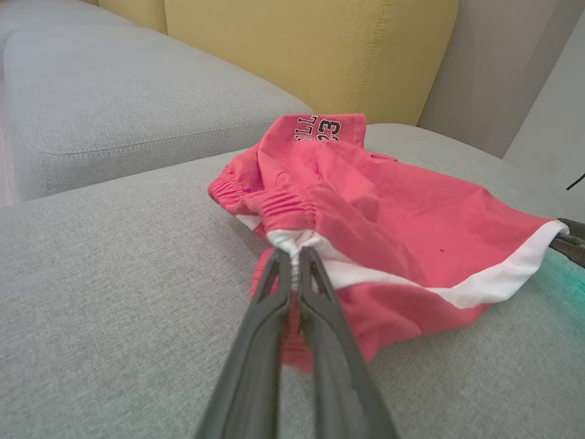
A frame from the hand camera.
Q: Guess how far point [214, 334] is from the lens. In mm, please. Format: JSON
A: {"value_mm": 166}
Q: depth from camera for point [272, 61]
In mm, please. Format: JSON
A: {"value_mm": 819}
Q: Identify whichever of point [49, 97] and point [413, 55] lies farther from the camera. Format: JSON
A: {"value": "point [413, 55]"}
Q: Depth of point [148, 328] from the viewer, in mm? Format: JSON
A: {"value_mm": 165}
